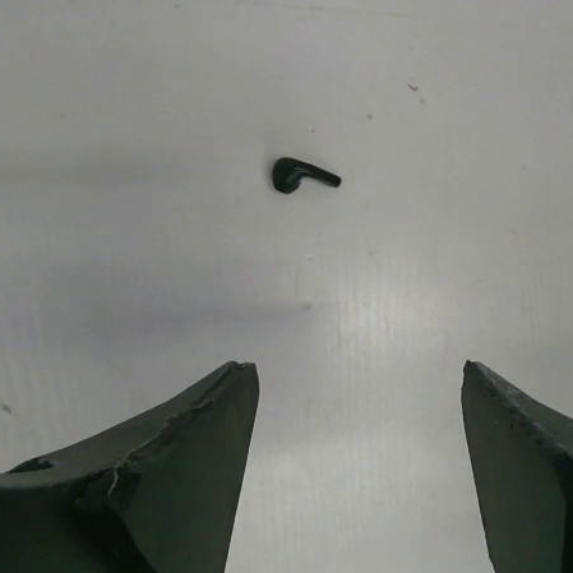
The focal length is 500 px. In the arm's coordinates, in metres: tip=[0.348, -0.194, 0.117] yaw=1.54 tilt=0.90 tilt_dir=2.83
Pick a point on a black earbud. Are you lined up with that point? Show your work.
Black earbud: at (289, 171)
Going straight down, the gripper lands at: (295, 344)
Gap right in the picture ≈ -0.004 m
Gap up in the picture ≈ 0.080 m
Picture right, in the arm's axes = (cos(yaw), sin(yaw)) = (cos(1.54), sin(1.54)) = (0.031, 1.000)
Picture up, in the arm's axes = (-sin(yaw), cos(yaw)) = (-1.000, 0.031)
Move = gap right * picture right + gap up * picture up = -0.004 * (0.031, 1.000) + 0.080 * (-1.000, 0.031) = (-0.080, -0.002) m
Goal = tip + move = (0.348, -0.194) + (-0.080, -0.002) = (0.268, -0.196) m
Distance to move = sqrt((-0.080)^2 + (-0.002)^2) = 0.080 m
Lined up (within 0.02 m)? 0.080 >= 0.02, so no
